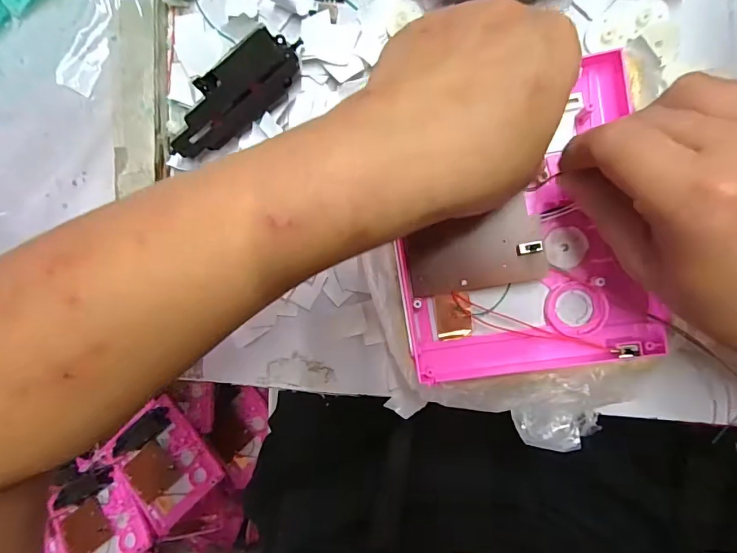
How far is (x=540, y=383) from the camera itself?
24.5cm

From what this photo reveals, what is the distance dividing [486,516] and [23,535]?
0.795 feet

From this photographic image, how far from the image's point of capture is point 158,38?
291 millimetres

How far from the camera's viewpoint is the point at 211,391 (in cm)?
71.3

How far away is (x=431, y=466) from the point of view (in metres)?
0.309

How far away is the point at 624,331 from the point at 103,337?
0.247 m

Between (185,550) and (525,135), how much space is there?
1005 millimetres

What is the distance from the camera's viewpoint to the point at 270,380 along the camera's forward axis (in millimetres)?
312

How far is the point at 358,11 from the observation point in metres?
0.277

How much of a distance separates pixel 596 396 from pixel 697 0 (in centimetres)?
23.8

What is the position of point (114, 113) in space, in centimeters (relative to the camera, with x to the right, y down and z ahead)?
(-17.4, -11.2, 29.8)

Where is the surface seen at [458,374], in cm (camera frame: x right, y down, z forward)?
(5.3, 5.8, 25.4)

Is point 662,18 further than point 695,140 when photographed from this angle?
Yes

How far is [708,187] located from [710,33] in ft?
0.604

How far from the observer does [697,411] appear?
0.895 feet

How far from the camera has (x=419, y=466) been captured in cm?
31.5

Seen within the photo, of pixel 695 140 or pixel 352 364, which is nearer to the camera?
pixel 695 140

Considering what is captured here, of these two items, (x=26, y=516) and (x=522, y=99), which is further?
(x=26, y=516)

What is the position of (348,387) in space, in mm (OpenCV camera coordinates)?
(-14, 78, 304)

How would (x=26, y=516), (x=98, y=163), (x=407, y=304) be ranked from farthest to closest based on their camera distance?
(x=98, y=163)
(x=407, y=304)
(x=26, y=516)

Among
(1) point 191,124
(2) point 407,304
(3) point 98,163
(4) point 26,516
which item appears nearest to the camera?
(4) point 26,516

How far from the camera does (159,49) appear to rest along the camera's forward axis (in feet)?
0.960

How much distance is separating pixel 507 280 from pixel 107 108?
287 mm
